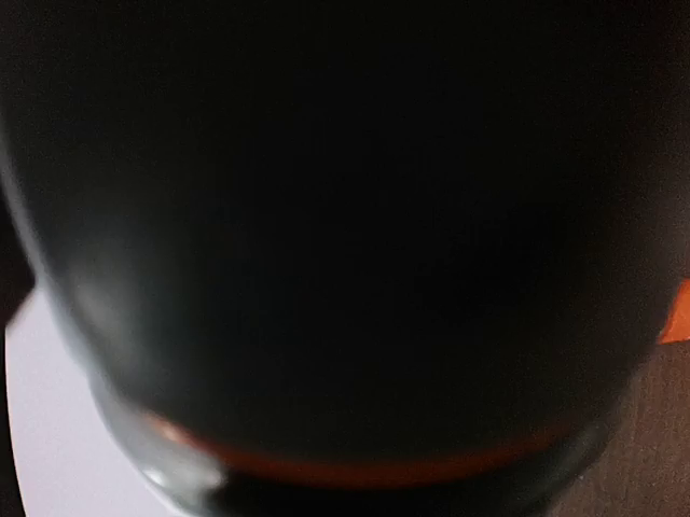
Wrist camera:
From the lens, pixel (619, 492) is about 270 millimeters away.
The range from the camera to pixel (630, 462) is 269 millimeters.
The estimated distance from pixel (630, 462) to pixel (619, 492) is 39 millimeters.
